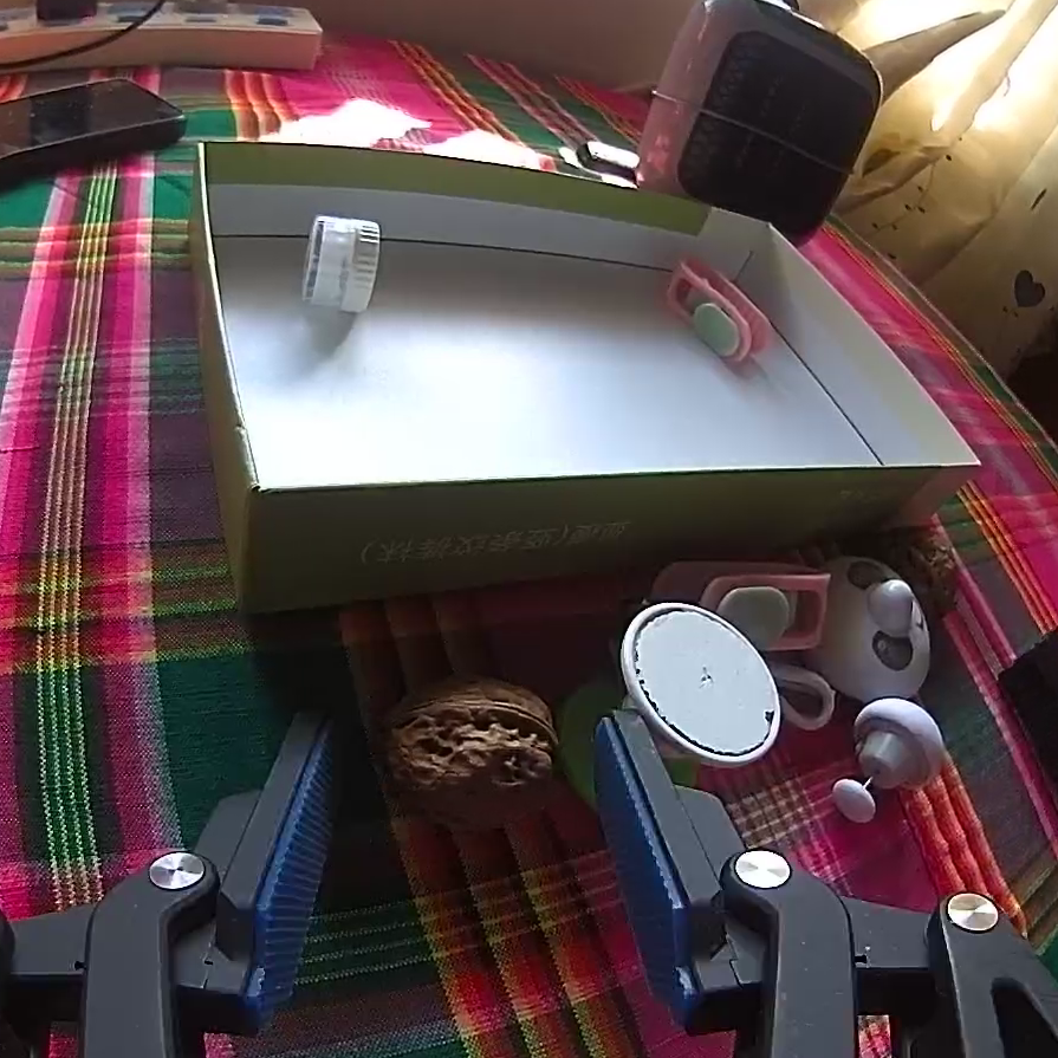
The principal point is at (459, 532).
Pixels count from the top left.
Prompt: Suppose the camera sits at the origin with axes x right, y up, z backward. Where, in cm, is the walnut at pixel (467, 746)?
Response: (0.1, -3.2, -11.3)

